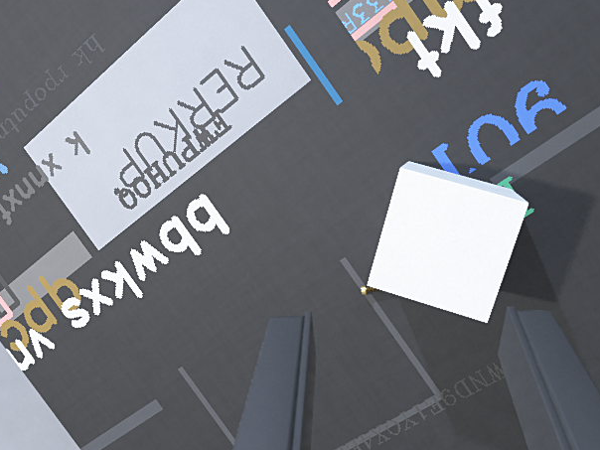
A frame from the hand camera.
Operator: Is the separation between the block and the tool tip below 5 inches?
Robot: Yes.
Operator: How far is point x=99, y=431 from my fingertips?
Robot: 11 inches.
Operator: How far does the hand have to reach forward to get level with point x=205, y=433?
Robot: 4 inches.
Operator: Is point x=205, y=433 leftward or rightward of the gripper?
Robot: Left.
